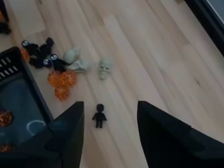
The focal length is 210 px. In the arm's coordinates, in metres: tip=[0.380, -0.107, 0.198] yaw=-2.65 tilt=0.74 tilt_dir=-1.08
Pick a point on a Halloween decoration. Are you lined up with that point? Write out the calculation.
Halloween decoration: pixel (58, 63)
Going straight down, the gripper lands at: (95, 140)
Gap right in the image ≈ -0.059 m
Gap up in the image ≈ 0.114 m
Image right, in the arm's axes = (cos(yaw), sin(yaw)) = (cos(-2.65), sin(-2.65)) = (-0.882, -0.472)
Image up, in the arm's axes = (-sin(yaw), cos(yaw)) = (0.472, -0.882)
Move = gap right · image right + gap up · image up = -0.059 · (-0.882, -0.472) + 0.114 · (0.472, -0.882) = (0.106, -0.073) m
New position = tip + move = (0.380, -0.107) + (0.106, -0.073) = (0.486, -0.180) m
Distance to move = √(0.106² + (-0.073)²) = 0.129 m
Lined up (within 0.02 m)? 0.129 ≥ 0.02, so no
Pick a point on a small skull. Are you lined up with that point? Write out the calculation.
Small skull: pixel (104, 68)
Going straight down, the gripper lands at: (95, 140)
Gap right in the image ≈ 0.014 m
Gap up in the image ≈ 0.106 m
Image right, in the arm's axes = (cos(yaw), sin(yaw)) = (cos(-2.65), sin(-2.65)) = (-0.882, -0.472)
Image up, in the arm's axes = (-sin(yaw), cos(yaw)) = (0.472, -0.882)
Move = gap right · image right + gap up · image up = 0.014 · (-0.882, -0.472) + 0.106 · (0.472, -0.882) = (0.038, -0.100) m
New position = tip + move = (0.380, -0.107) + (0.038, -0.100) = (0.418, -0.207) m
Distance to move = √(0.038² + (-0.100)²) = 0.107 m
Lined up (within 0.02 m)? 0.107 ≥ 0.02, so no
